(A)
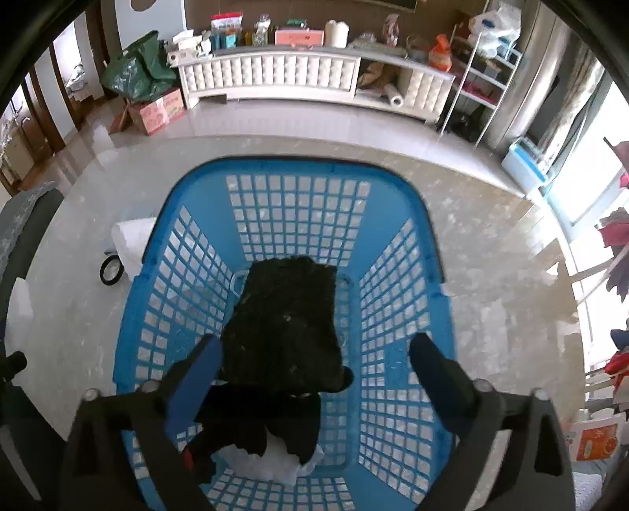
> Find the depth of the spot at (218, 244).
The camera is 20.1 cm from the spot at (218, 244).
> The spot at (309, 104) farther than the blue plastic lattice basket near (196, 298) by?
106.6 cm.
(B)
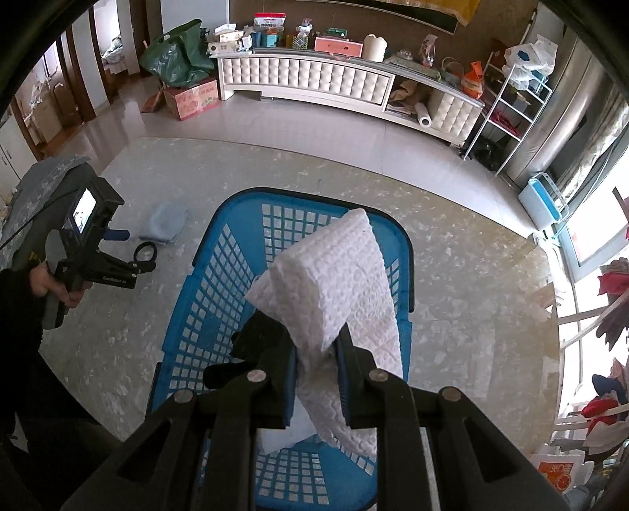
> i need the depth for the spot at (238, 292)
Roughly 25.5 cm from the viewpoint.
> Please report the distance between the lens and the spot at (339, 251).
That's 11.7 cm.
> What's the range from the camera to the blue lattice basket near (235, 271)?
Roughly 23.8 cm from the viewpoint.
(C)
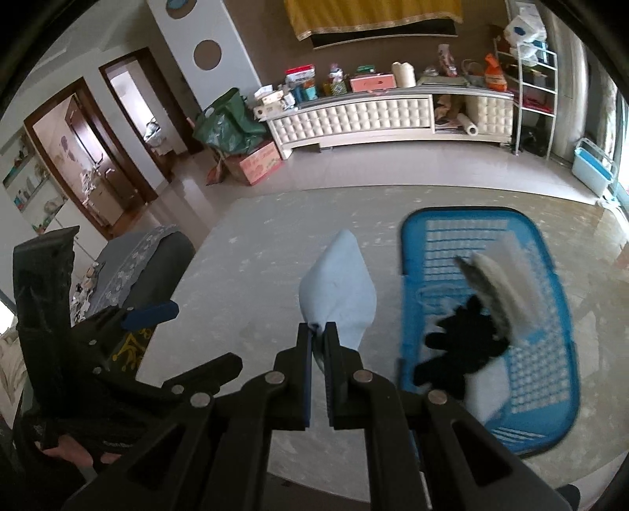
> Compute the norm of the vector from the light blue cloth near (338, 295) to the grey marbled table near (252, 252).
Roughly 38.6 cm in a straight line.
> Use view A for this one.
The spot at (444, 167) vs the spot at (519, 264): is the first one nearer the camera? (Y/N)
N.
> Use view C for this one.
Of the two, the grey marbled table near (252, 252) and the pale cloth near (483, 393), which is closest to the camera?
The pale cloth is nearer.
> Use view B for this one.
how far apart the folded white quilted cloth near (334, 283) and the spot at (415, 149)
Around 140.7 cm.
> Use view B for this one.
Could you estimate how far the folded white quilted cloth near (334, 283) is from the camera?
About 10.8 cm.
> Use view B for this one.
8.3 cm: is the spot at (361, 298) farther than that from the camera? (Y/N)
Y.
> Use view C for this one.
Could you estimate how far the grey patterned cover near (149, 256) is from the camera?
I'd estimate 67.3 cm.
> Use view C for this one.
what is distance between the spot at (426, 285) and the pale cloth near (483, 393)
Roughly 18.3 cm in a straight line.
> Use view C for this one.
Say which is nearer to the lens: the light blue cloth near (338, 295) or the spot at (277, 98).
I'd say the light blue cloth near (338, 295).
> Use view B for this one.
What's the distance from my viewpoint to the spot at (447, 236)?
Roughly 37.8 cm.
